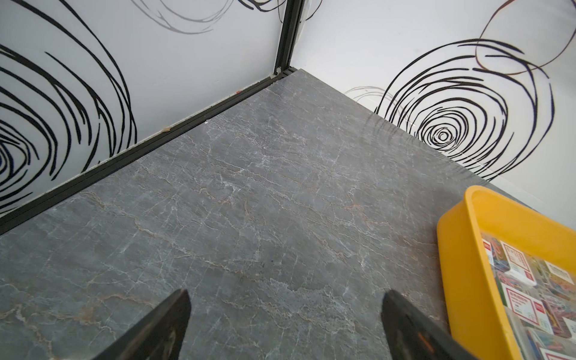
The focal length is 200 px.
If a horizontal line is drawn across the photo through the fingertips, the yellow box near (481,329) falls below it.
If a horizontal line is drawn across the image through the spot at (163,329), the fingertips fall above it.
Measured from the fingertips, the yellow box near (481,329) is 21.7 cm away.
